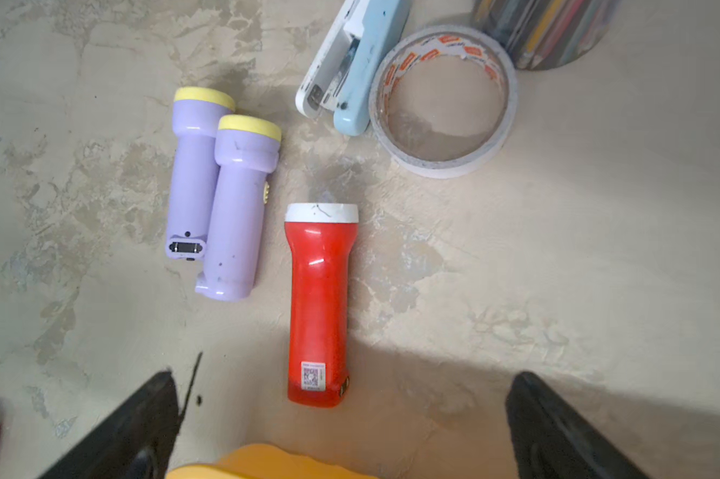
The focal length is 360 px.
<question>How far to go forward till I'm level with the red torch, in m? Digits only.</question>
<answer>0.112</answer>
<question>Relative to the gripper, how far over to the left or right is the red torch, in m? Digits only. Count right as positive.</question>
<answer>-0.017</answer>
